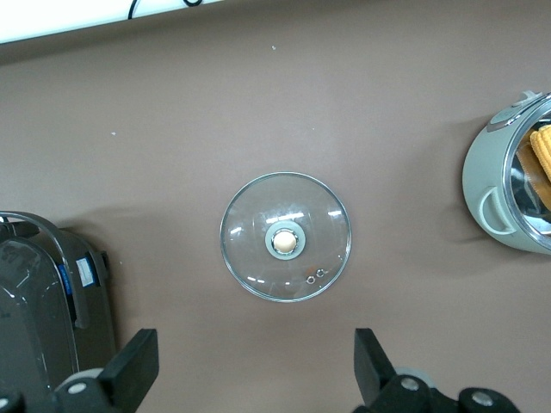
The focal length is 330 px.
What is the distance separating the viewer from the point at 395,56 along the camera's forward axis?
0.597 metres

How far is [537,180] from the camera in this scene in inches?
21.57

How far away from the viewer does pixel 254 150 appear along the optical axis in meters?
0.616

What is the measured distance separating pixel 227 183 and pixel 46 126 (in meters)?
0.370

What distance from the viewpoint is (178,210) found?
2.058 ft

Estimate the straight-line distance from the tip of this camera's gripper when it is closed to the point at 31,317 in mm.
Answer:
445

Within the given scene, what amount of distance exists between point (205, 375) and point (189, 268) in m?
0.207

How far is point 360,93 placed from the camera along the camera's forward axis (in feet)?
1.976

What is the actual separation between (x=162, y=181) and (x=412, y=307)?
52.1cm

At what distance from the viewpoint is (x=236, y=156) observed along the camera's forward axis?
0.618 meters

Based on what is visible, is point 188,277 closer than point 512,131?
No

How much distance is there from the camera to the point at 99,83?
0.627 metres

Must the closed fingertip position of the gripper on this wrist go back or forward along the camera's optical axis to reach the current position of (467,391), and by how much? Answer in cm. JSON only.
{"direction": "back", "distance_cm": 6.5}

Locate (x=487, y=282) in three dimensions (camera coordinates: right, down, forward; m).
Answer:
(0.380, 0.131, 0.600)

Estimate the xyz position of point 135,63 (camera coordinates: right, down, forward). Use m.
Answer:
(-0.268, -0.277, 0.622)

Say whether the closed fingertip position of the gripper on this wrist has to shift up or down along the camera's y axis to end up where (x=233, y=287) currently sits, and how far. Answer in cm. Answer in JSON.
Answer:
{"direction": "down", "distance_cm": 8.3}

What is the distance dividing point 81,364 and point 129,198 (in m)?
0.288

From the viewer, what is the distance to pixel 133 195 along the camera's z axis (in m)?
0.631

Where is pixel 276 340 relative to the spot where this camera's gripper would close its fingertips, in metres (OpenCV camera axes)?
(0.008, 0.182, 0.460)

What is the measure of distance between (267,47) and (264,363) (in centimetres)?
58.7

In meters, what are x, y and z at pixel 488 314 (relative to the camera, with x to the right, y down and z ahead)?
(0.382, 0.190, 0.601)

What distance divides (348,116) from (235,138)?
0.210m

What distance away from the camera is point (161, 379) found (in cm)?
63.8
